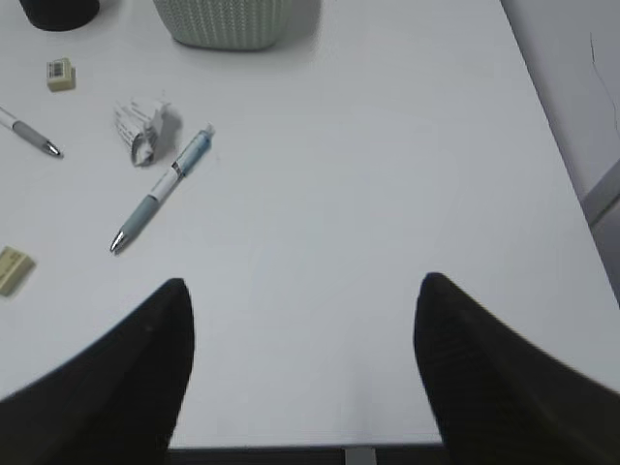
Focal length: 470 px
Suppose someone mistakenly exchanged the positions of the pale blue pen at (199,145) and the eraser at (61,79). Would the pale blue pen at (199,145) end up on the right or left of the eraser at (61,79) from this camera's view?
left
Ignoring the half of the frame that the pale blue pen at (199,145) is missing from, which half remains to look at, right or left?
left
